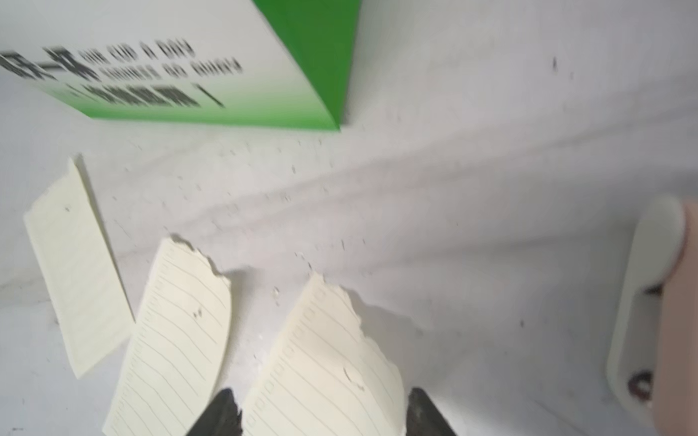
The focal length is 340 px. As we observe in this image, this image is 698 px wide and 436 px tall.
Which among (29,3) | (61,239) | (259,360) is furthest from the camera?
(61,239)

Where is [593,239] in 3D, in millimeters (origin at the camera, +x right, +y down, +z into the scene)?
(86, 7, 127)

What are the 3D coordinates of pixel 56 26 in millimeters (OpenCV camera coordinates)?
(-114, -69, 120)

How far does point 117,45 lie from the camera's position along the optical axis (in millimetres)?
124

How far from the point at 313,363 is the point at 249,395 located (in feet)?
0.14

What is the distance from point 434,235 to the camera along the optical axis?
0.14m

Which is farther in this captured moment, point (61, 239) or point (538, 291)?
point (61, 239)

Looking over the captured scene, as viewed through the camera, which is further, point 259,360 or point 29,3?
point 259,360

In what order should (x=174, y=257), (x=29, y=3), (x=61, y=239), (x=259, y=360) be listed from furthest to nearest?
(x=61, y=239), (x=174, y=257), (x=259, y=360), (x=29, y=3)

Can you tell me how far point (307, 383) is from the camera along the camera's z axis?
158mm

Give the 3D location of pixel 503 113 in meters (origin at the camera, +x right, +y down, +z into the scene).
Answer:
(0.061, -0.039, 0.140)

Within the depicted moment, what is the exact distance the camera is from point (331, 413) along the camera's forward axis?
0.15 m

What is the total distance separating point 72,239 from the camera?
0.758 ft

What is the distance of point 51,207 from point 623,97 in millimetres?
352

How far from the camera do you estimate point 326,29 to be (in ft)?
0.45

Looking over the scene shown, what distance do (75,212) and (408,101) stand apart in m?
0.25

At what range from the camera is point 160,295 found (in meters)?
0.20

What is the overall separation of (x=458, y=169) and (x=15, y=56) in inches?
8.47

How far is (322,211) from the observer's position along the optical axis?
164 millimetres

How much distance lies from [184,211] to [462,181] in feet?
0.51

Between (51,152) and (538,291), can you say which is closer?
(538,291)

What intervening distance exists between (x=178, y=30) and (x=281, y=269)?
0.11 metres

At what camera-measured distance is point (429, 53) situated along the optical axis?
152mm
